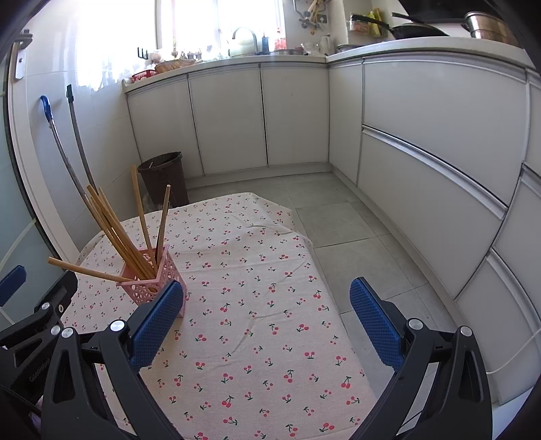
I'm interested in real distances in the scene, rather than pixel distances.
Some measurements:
### what is distance between pixel (413,84) and pixel (274,145)
0.879 m

### Could you estimate how far pixel (318,141) is from the camera?
1.202 m

### How far back from the lens is pixel (177,124)?
1.025 m

